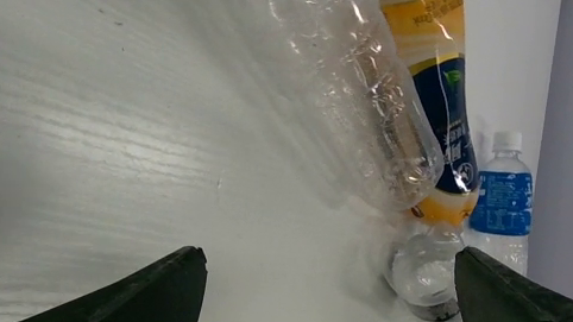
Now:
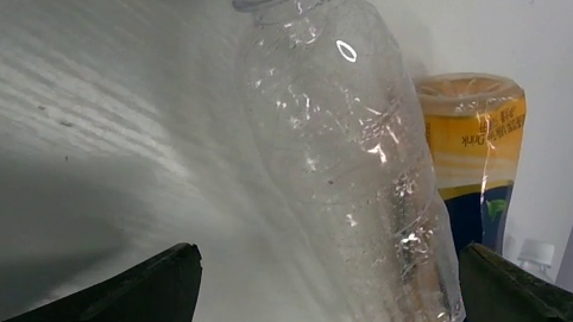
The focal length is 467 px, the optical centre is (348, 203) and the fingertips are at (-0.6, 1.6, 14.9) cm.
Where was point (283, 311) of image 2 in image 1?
[295, 187]
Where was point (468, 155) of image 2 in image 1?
[421, 33]
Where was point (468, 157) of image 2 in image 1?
[422, 35]
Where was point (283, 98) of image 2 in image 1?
out of view
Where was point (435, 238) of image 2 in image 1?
[404, 94]
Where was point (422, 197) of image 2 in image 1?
[385, 56]
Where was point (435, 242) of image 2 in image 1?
[404, 98]
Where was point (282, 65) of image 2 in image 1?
out of view
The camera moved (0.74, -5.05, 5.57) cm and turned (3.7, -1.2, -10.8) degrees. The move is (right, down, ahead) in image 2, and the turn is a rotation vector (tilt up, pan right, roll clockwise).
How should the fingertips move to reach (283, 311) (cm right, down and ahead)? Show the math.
In image 1: (295, 187)
Lens distortion: small
Corrected for the turn = (295, 187) rotated by (-3.7, 1.2, 10.8) degrees = (306, 208)
Parallax in y = 208 − 311 = -103 px
Pixels from centre = 208 − 203 = 5 px
Depth = (focal length × move down − pixels from centre × move ahead) / parallax = (467 × (-5.05) − 5 × 5.57) / (-103) = (-2358.35 − 27.85) / (-103) = -2386.2 / (-103) = 23.2 cm
Right of the camera = (x − centre x) × depth / focal length = (283 − 348) × 23.2 / 467 = -3.2 cm
Down from the camera = (y − centre y) × depth / focal length = (311 − 203) × 23.2 / 467 = 5.4 cm
From the fingertips = (right, down, depth) − fingertips = (-3.2, 5.4, 23.2) − (-0.6, 1.6, 14.9) = (-2.6, 3.8, 8.3) cm
If I closed now, would that point be between the fingertips? no
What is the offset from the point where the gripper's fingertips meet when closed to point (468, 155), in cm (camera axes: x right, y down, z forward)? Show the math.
In image 1: (421, 33)
Lens distortion: small
Corrected for the turn = (421, 33) rotated by (-3.7, 1.2, 10.8) degrees = (457, 83)
Parallax in y = 83 − 155 = -72 px
Pixels from centre = 83 − 203 = -120 px
Depth = (focal length × move down − pixels from centre × move ahead) / parallax = (467 × (-5.05) − (-120) × 5.57) / (-72) = (-2358.35 − (-668.4)) / (-72) = -1689.95 / (-72) = 23.5 cm
Right of the camera = (x − centre x) × depth / focal length = (468 − 348) × 23.5 / 467 = 6.0 cm
Down from the camera = (y − centre y) × depth / focal length = (155 − 203) × 23.5 / 467 = -2.4 cm
From the fingertips = (right, down, depth) − fingertips = (6.0, -2.4, 23.5) − (-0.6, 1.6, 14.9) = (6.6, -4.0, 8.6) cm
If I closed now, would that point be between the fingertips? no
